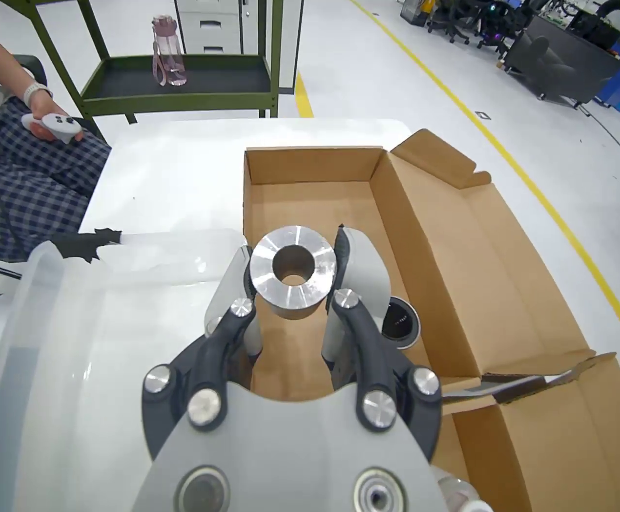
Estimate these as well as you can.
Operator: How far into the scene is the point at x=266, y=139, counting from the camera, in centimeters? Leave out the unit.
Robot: 43.9
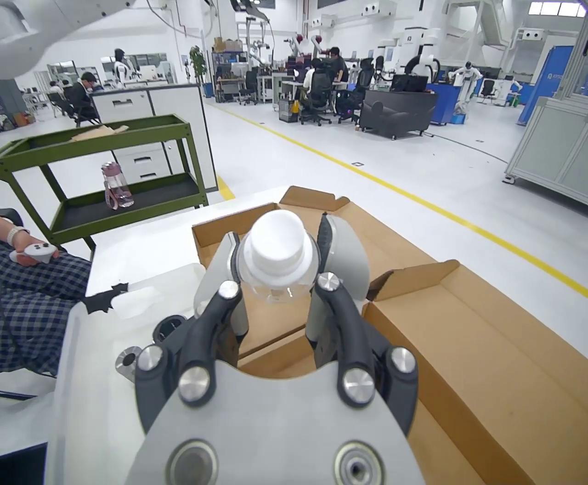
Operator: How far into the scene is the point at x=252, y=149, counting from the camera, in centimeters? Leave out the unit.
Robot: 301.6
